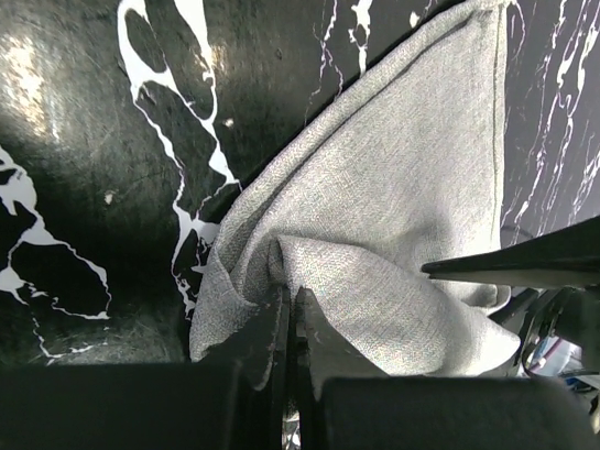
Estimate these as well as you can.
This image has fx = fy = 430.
**Question:** How much farther off is point <403, 216> than point <375, 92>?
A) 6.2 cm
B) 3.7 cm
**Answer:** B)

**Question:** Say which is more distant from the camera: point <535, 43> or point <469, 103>.
A) point <469, 103>
B) point <535, 43>
**Answer:** B)

**Question:** Who's farther from the camera here, point <109, 43> or point <186, 139>?
A) point <186, 139>
B) point <109, 43>
**Answer:** A)

**Question:** Is point <142, 276> less than 20 cm away from where the picture was taken?
A) No
B) Yes
**Answer:** B)

